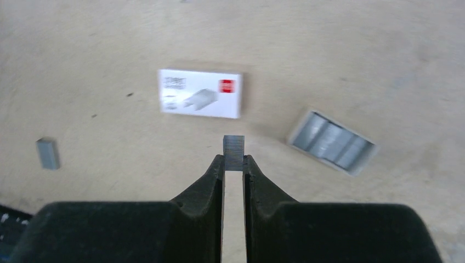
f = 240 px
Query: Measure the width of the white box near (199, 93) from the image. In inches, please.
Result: 1.2 in
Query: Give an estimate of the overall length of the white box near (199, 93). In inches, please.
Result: 2.2 in
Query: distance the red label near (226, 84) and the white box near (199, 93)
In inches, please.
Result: 0.8 in
